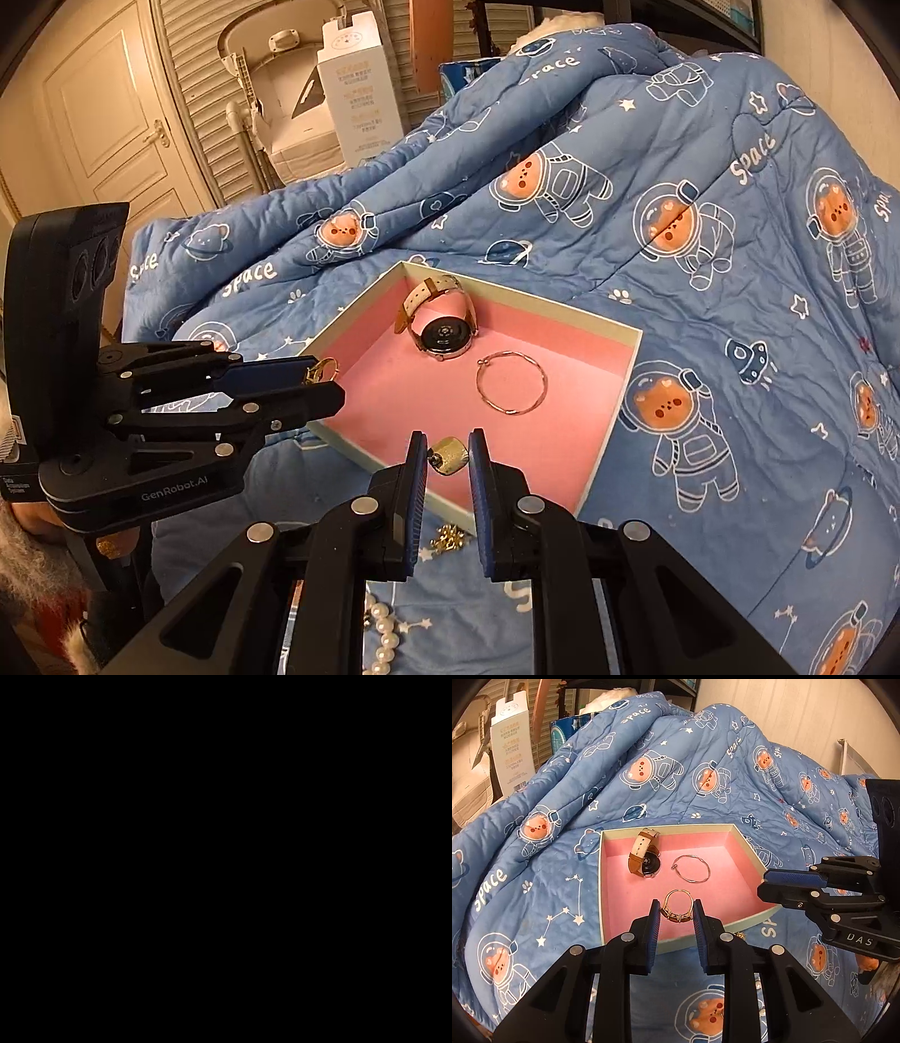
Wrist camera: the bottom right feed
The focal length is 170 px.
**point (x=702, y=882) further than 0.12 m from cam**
Yep

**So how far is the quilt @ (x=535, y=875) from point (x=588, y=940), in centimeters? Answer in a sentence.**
Taking depth into account, the quilt @ (x=535, y=875) and point (x=588, y=940) are 12.3 cm apart.

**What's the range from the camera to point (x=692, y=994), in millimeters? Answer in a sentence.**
In this image, the depth of point (x=692, y=994) is roughly 132 mm.

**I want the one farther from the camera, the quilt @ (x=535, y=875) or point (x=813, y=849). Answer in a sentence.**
Comparing how far the quilt @ (x=535, y=875) and point (x=813, y=849) are from the camera, the farther is point (x=813, y=849).

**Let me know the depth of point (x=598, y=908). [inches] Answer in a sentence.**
Relative to the camera, point (x=598, y=908) sits at a depth of 7.0 in.

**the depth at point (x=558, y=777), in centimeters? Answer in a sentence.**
Point (x=558, y=777) is at a depth of 24.0 cm.

